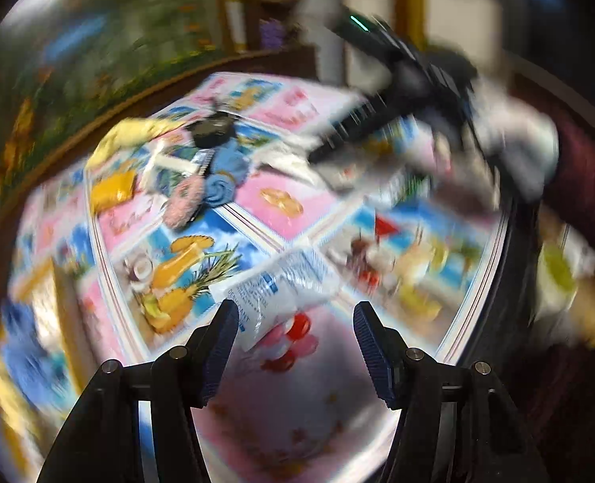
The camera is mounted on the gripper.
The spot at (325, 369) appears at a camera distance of 139 mm.
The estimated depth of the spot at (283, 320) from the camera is 163 mm.
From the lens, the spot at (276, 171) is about 273 mm away.
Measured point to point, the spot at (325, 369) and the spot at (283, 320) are 45 mm apart.
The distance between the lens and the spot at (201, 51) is 1015 mm.
